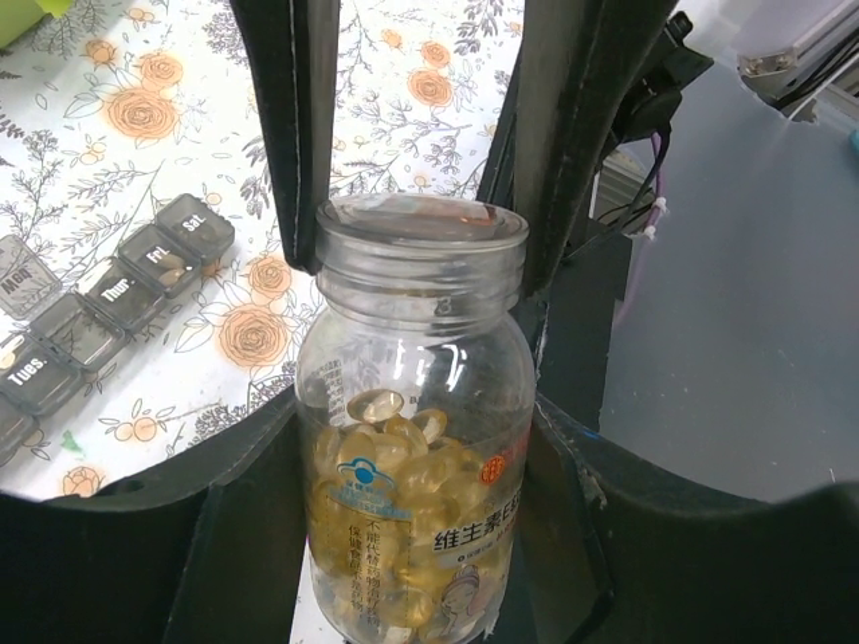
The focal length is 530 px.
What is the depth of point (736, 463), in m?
0.398
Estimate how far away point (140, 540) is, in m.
0.053
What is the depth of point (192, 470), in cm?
8.2
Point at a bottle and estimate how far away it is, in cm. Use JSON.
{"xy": [416, 372], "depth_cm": 9.3}
